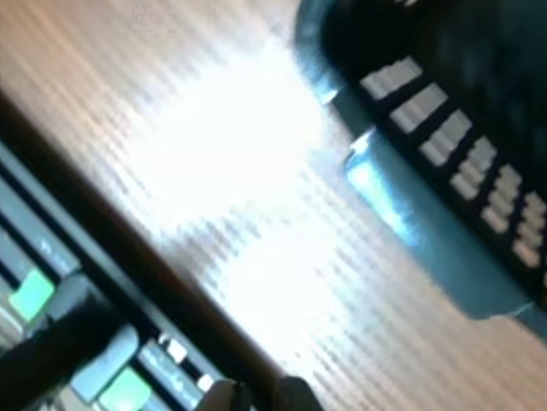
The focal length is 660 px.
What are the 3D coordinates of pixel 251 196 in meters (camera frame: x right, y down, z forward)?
(-0.009, -0.004, 0.279)

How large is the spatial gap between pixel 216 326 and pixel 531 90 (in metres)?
0.164

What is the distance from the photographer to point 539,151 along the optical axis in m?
0.234

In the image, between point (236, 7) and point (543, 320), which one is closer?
point (543, 320)

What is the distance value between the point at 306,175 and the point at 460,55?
0.075m

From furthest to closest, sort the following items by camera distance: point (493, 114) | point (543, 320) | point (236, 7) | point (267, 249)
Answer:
point (267, 249), point (236, 7), point (493, 114), point (543, 320)

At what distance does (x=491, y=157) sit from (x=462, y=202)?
0.057 meters

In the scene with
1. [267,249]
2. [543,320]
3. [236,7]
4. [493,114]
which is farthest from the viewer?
[267,249]

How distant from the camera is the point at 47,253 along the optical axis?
0.978ft

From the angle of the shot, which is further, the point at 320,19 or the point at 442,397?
the point at 442,397

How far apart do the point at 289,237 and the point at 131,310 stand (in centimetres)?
7.7

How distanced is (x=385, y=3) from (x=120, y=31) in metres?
0.131

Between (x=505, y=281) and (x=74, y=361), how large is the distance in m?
0.183

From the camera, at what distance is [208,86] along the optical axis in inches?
10.76

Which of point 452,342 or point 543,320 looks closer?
point 543,320

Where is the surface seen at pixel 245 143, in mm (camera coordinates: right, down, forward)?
(-12, -26, 274)

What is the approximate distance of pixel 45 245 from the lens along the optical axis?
11.71 inches

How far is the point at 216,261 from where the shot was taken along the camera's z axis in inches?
11.45

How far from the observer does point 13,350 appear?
0.257 metres

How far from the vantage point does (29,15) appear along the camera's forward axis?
29.5 cm

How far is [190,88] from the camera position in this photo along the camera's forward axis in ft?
0.906

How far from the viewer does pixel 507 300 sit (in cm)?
16.4

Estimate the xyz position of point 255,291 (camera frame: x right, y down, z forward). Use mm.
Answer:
(-8, 37, 288)
